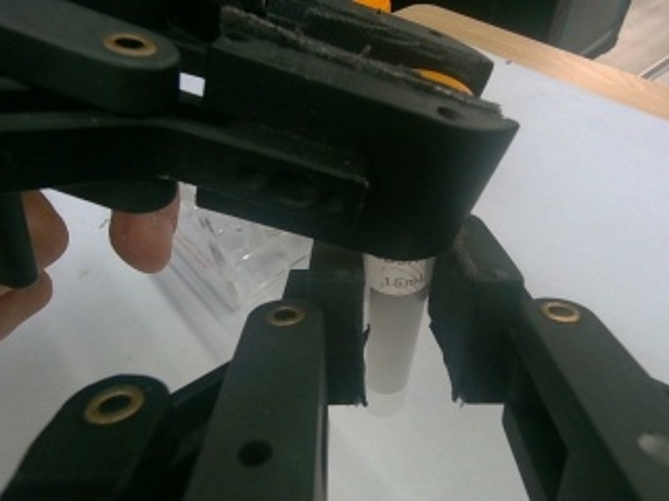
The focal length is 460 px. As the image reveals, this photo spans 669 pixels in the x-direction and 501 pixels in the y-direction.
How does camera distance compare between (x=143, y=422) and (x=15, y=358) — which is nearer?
(x=143, y=422)

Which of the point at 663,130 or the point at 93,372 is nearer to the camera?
the point at 93,372

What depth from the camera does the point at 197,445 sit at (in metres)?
0.064

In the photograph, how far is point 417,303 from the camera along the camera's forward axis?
9.4 cm

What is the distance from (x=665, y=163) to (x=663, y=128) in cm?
4.8

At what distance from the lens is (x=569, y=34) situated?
143.0 centimetres

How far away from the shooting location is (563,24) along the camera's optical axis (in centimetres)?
135.0

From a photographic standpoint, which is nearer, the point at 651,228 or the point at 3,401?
the point at 3,401

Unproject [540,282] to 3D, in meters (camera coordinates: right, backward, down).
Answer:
(0.112, -0.241, 0.018)

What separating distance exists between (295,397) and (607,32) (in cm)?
205.6

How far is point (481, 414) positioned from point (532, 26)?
1426 mm

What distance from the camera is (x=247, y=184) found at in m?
0.074

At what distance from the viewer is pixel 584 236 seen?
26.1cm

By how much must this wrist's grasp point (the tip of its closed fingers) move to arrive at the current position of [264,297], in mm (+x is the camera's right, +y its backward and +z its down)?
(-53, -135, 19)

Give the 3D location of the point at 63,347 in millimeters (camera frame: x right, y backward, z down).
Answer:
(-134, -234, 48)

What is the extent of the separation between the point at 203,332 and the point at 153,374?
0.029 meters

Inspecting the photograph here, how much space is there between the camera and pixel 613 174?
0.978 ft

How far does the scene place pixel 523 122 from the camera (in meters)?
0.344

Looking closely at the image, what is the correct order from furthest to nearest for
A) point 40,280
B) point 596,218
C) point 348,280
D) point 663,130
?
point 663,130
point 596,218
point 40,280
point 348,280

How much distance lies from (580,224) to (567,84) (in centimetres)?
17.7

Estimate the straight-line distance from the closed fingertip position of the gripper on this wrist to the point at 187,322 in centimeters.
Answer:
16.0

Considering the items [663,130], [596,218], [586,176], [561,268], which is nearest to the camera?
[561,268]

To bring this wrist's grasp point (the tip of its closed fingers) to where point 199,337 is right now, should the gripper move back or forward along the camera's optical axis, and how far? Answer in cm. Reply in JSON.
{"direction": "forward", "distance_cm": 12.1}

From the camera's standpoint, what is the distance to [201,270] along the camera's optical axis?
26.2 cm

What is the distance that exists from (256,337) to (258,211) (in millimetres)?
23

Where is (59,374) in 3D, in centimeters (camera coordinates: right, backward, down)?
(-13.1, -22.4, 5.9)

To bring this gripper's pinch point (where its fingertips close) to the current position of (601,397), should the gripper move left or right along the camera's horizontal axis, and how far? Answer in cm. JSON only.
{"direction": "right", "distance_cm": 1.7}
